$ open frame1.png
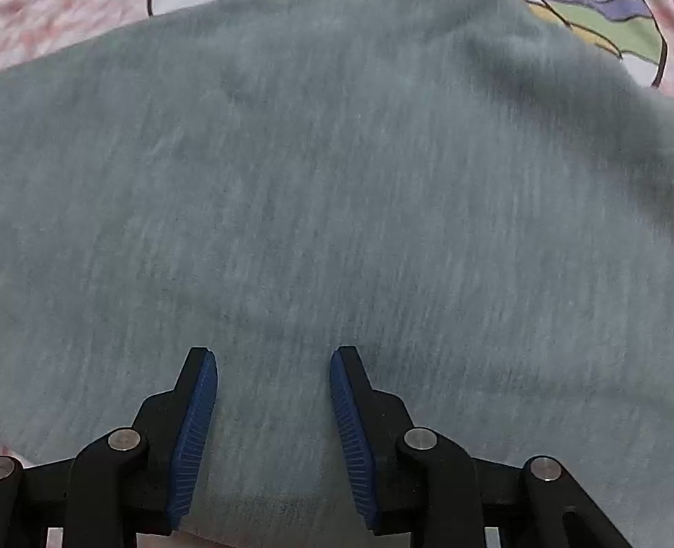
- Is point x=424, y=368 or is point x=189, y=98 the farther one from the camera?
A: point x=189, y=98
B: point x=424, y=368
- A
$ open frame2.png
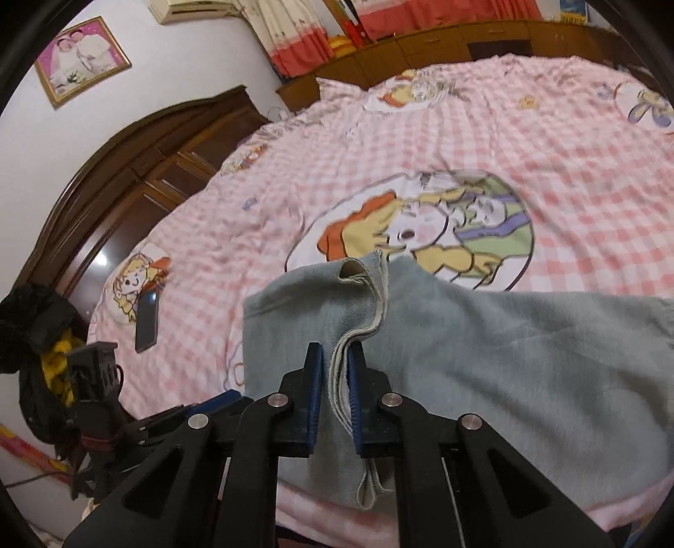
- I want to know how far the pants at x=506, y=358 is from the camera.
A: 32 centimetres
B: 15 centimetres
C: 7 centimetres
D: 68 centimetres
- B
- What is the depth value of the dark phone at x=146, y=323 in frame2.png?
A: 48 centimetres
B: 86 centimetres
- A
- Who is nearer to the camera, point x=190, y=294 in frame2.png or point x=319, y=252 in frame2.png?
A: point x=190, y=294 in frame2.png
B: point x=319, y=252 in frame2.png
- B
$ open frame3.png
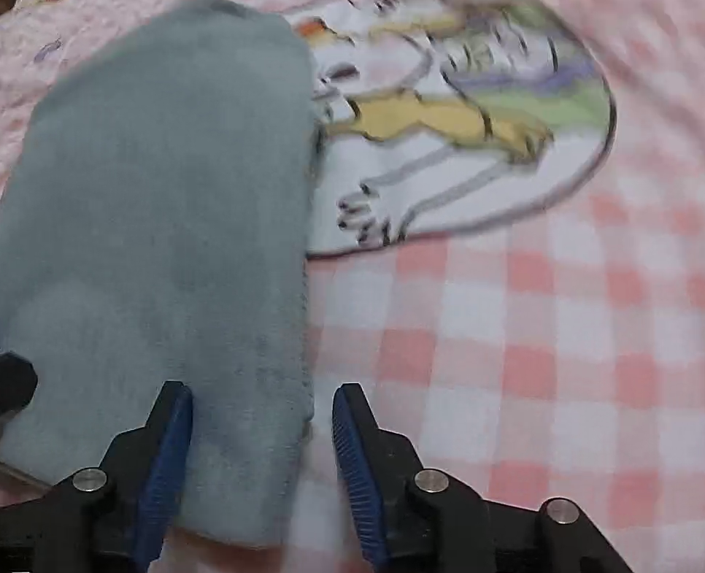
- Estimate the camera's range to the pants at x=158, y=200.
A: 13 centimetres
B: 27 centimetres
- A
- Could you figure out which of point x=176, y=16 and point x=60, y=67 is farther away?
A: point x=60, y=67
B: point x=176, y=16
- A
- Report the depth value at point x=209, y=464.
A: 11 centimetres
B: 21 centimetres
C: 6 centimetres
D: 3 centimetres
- A
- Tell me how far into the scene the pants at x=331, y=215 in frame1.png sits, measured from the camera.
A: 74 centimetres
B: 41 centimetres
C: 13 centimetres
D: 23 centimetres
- C
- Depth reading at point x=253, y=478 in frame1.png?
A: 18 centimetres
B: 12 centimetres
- B
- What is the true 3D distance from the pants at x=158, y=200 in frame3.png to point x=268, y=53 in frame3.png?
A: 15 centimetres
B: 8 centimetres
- B
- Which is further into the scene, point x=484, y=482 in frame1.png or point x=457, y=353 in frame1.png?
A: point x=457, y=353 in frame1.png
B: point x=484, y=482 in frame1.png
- A
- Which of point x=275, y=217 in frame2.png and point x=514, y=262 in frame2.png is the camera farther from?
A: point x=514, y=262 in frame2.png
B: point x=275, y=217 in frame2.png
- B
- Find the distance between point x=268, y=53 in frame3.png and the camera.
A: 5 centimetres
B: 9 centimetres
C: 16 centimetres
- C
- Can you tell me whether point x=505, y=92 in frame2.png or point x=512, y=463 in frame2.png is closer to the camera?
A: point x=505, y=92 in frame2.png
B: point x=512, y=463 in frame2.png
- B
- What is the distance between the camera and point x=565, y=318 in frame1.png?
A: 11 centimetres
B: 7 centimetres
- A
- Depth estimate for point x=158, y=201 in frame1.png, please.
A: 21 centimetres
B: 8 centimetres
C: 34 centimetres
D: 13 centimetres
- D
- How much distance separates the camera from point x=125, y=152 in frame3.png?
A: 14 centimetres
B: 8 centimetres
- A
